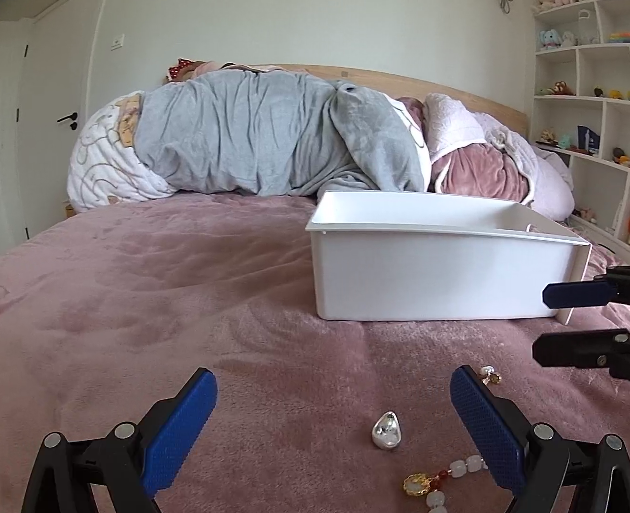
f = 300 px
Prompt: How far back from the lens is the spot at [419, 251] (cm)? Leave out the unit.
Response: 24.2

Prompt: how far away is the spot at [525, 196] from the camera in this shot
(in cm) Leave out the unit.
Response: 83.7

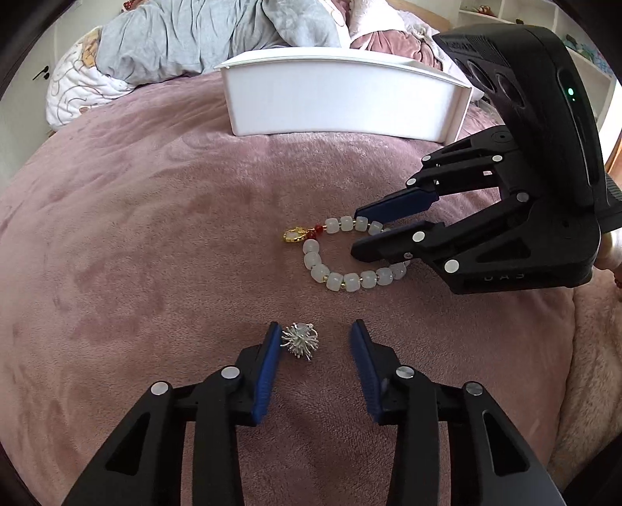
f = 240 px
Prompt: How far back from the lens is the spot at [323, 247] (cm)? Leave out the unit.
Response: 15.2

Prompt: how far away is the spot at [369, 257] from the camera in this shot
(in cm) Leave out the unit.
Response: 14.0

